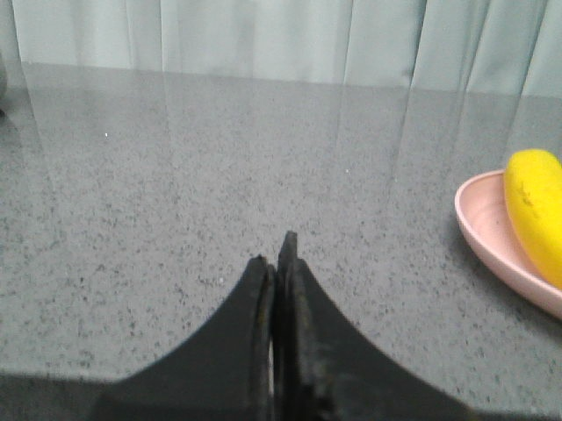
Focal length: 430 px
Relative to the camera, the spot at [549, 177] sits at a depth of 28 cm.
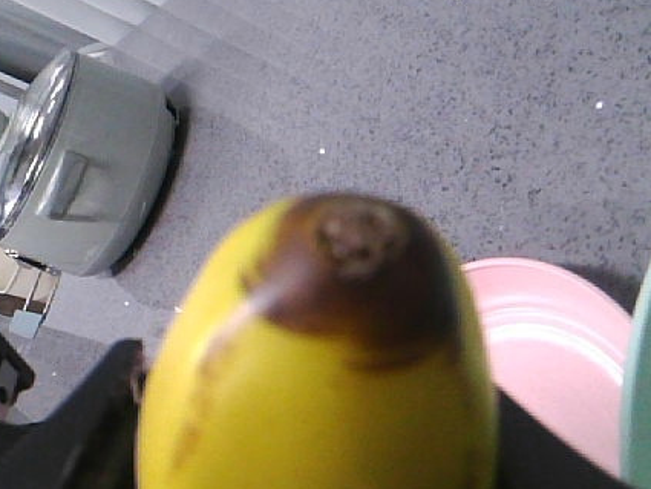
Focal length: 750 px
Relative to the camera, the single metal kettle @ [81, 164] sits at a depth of 77 cm.
